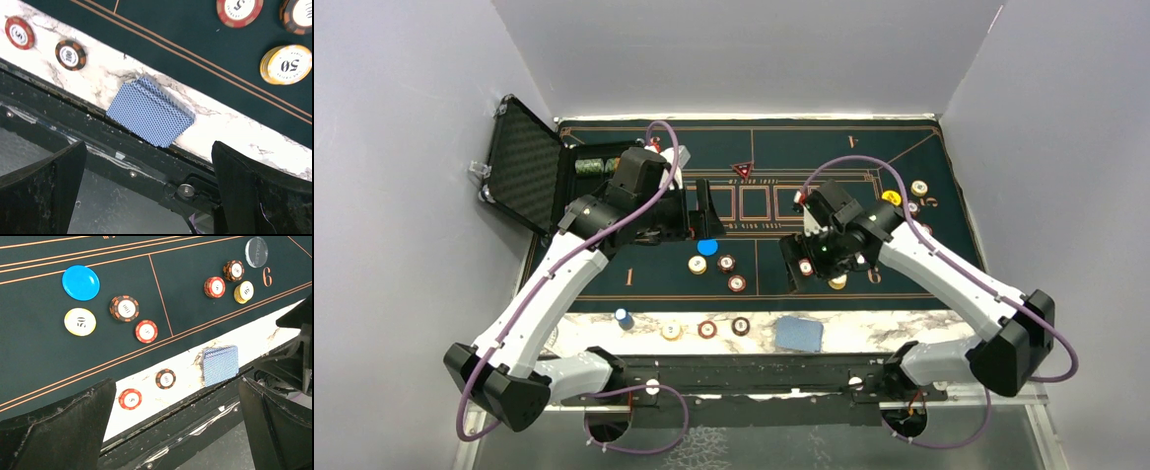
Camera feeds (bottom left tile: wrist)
(1) How far should the hand move laterally to line up with the deck at (220, 365)?
[1] right by 7.7cm
[2] left by 7.7cm
Solution: [1]
(2) What lateral offset do the fingertips have to make up to be aligned with the blue disc at (80, 282)?
[1] left by 15.0cm
[2] right by 15.0cm
Solution: [1]
(3) How much does the wrist need to advance for the fingertips to be even with the deck at (220, 365)?
[1] 9.4cm
[2] 40.4cm
[3] 4.6cm
[4] 19.5cm
Solution: [4]
